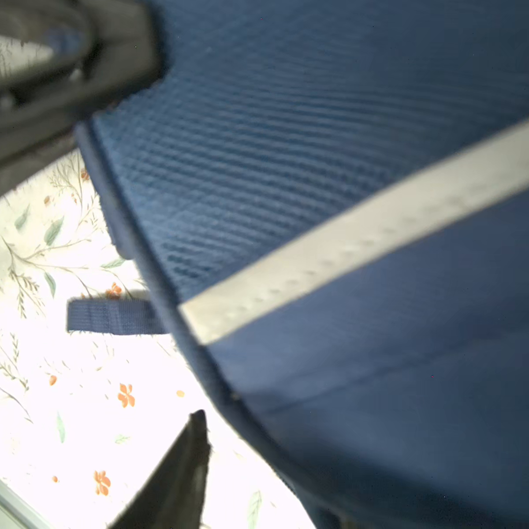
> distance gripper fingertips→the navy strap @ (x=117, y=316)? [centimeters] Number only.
17.9
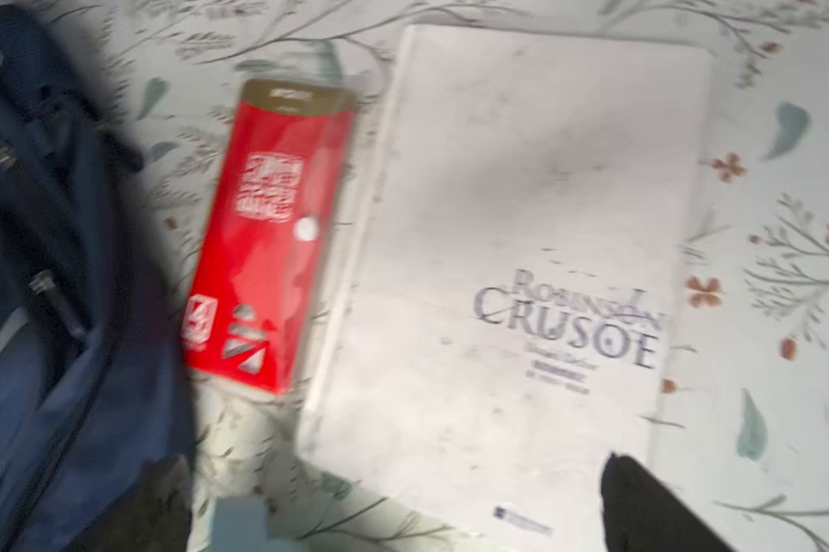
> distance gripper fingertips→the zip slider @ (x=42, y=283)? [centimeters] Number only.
23.8
